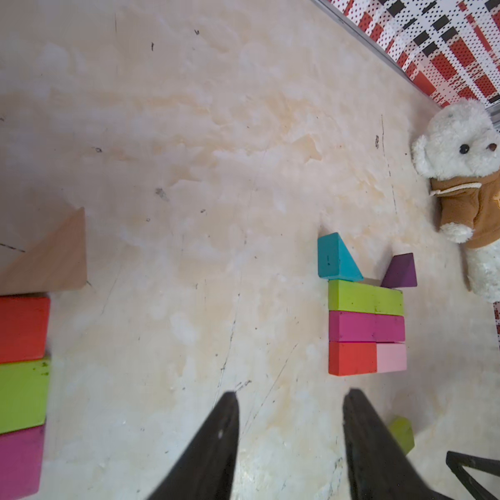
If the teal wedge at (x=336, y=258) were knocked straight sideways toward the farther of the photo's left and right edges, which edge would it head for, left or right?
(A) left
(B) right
A
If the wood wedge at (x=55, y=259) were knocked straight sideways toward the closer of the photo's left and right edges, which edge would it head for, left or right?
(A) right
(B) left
B
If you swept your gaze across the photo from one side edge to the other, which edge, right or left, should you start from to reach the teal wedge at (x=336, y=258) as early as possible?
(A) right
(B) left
A
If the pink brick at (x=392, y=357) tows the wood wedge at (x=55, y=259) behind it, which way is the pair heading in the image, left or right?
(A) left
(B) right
B
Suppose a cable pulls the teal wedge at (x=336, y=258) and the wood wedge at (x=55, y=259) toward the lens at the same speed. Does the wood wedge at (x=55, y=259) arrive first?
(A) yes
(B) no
A
